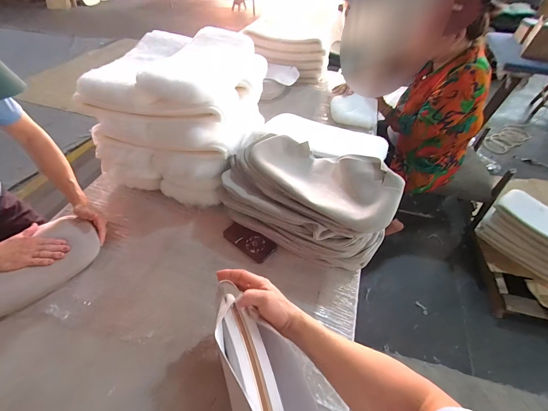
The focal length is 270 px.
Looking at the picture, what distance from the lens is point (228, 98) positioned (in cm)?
85.0

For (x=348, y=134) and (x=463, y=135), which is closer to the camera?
(x=348, y=134)

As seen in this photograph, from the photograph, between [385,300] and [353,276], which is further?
[385,300]

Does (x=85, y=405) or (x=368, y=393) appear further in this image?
(x=85, y=405)

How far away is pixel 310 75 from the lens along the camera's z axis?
151.3cm

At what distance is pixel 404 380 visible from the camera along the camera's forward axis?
14.36 inches

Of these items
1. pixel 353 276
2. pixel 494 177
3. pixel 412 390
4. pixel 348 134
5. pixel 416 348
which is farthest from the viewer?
pixel 494 177

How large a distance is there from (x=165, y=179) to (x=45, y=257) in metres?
0.38

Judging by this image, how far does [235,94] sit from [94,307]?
0.73m

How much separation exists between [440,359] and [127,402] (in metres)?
1.42

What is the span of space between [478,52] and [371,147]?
24.18 inches

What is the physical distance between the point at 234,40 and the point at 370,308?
1458 millimetres

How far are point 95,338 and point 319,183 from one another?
27.40 inches

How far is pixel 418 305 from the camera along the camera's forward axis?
144.8 centimetres

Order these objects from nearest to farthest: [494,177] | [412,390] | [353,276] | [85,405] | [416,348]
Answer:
[412,390]
[85,405]
[353,276]
[416,348]
[494,177]

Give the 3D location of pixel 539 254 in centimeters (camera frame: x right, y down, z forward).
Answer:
(132.9, 24.5, 133.6)

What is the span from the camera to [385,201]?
2.166 ft

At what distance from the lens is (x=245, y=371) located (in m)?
0.42

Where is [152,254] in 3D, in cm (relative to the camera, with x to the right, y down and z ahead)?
(-36.3, 14.7, 79.7)

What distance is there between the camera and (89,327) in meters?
0.65

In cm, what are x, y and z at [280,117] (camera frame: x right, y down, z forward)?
(2.6, -36.4, 110.1)

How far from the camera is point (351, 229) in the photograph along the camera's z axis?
26.22 inches

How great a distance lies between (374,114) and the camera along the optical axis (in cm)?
123.4
